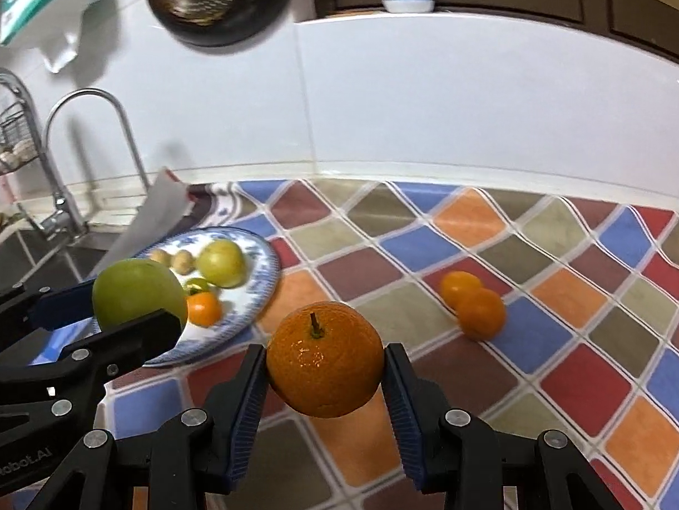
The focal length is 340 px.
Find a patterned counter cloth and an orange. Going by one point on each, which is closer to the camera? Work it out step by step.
Patterned counter cloth: at (614, 348), depth ≈ 21.3 cm
Orange: at (324, 353), depth ≈ 10.2 cm
Compare the depths: 10.2 < 21.3
Closer to the camera: orange
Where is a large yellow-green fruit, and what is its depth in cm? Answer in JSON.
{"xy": [129, 290], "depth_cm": 13.8}
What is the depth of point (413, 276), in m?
0.329
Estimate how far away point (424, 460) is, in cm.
6.6
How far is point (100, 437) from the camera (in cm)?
6.2
